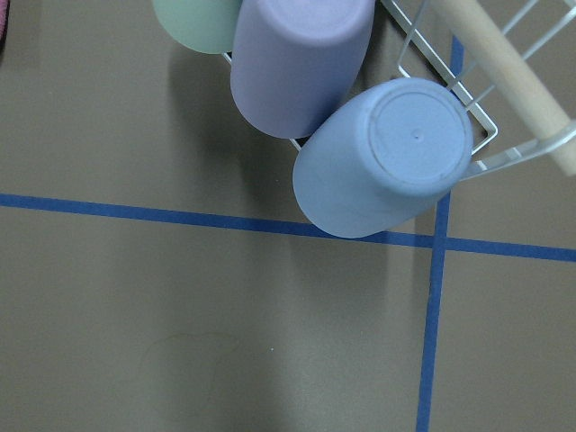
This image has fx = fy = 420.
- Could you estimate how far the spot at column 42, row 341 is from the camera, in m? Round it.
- Its depth is about 0.34 m.
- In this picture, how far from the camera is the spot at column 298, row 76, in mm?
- About 215 mm from the camera.
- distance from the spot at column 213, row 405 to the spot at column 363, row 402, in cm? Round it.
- ~12 cm
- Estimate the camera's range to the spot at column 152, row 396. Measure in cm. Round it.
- Approximately 34 cm.
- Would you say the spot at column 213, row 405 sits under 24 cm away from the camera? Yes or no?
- no
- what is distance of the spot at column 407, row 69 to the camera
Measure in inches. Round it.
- That's 14 in.
